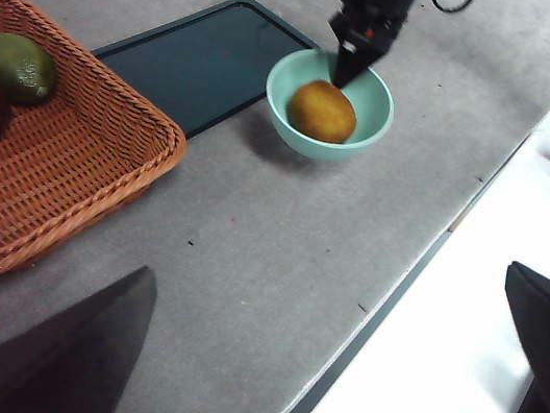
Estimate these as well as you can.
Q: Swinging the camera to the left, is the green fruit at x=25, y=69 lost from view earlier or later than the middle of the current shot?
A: Later
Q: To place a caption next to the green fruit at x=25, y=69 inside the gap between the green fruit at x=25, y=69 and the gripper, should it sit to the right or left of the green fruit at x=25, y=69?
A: Right
